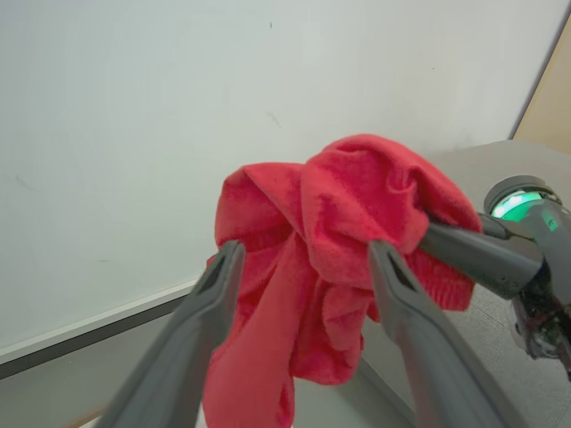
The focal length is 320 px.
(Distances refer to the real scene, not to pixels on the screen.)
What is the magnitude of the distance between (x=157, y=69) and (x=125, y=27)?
0.221ft

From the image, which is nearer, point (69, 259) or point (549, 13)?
point (69, 259)

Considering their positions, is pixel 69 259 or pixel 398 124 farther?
pixel 398 124

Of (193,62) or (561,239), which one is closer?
(561,239)

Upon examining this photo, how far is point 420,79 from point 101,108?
83.0cm

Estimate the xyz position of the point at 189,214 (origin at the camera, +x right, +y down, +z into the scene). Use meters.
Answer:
(-0.197, 0.002, 0.655)

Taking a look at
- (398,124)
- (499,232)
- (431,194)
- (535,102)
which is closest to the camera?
(431,194)

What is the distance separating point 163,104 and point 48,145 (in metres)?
0.177

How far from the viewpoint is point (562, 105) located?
4.545 feet

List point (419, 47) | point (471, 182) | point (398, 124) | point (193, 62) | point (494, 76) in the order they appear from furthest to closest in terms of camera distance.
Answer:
point (494, 76)
point (398, 124)
point (419, 47)
point (471, 182)
point (193, 62)

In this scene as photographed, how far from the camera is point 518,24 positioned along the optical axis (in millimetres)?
1105

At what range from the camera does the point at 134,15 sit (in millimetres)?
450

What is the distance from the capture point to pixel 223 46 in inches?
21.33

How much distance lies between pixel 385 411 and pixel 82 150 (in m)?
0.718

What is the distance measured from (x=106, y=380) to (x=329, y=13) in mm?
855

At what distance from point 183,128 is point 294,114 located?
249 mm

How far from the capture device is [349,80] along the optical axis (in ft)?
2.439

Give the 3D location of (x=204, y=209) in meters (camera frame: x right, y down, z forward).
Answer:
(-0.171, -0.009, 0.673)

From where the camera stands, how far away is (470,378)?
5.4 cm

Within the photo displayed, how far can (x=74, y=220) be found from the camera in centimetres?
52.6

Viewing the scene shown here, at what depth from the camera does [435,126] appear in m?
1.079

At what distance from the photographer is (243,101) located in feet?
2.002

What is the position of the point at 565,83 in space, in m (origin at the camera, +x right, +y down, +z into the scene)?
(1.306, -0.611, 1.377)
